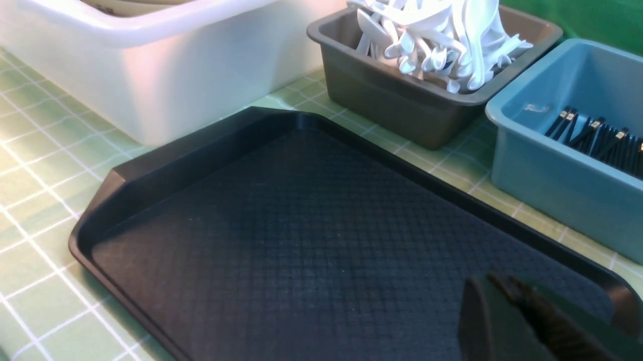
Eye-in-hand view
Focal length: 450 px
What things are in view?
An empty black tray, a white bin, a grey-brown bin of white plastic-looking items, a blue bin holding black items, and part of a dark gripper.
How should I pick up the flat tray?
Grip it by its raised rim.
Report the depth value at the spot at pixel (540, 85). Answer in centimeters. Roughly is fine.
52cm
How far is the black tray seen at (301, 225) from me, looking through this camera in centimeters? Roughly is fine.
42cm
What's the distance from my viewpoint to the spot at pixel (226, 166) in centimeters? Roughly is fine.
47cm
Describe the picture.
An empty black tray lies on a pale green surface with a grid of light lines, with white, grey-brown and blue bins behind it and a dark gripper at the lower right.
